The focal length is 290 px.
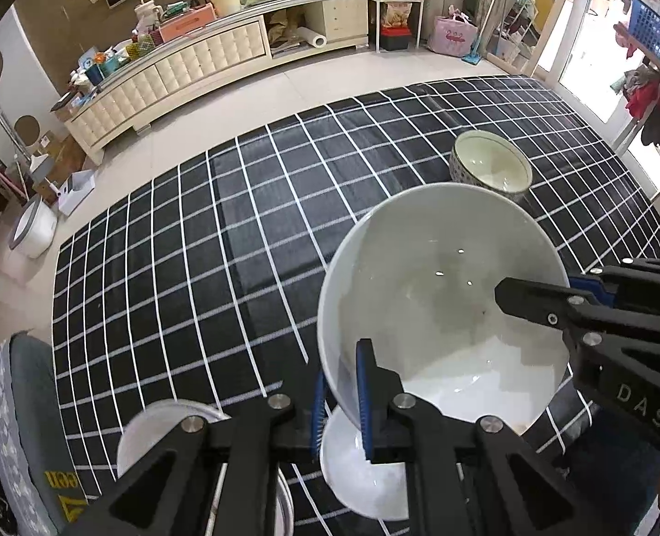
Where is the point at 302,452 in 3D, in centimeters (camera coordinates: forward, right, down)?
(6.2, -0.7, 4.8)

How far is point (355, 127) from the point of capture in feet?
1.22

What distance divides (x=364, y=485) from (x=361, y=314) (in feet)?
0.53

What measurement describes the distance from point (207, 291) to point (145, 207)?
193 mm

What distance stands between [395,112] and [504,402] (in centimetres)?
41.3

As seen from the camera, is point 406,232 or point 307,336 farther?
point 307,336

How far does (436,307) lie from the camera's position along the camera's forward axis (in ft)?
0.44

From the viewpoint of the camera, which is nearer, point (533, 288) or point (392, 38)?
point (533, 288)

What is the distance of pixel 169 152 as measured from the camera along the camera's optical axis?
3.413 ft

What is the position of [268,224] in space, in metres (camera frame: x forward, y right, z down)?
(0.314, -0.070, -0.050)

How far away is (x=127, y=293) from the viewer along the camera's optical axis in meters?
0.29

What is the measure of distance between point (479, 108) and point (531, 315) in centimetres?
44.8

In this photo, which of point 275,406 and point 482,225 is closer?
point 275,406

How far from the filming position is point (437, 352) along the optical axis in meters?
0.13

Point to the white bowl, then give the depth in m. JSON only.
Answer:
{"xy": [443, 303], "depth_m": 0.135}

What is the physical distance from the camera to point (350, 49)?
1.31 metres

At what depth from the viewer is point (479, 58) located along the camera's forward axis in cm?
124.4

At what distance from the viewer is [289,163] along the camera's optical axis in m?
0.35
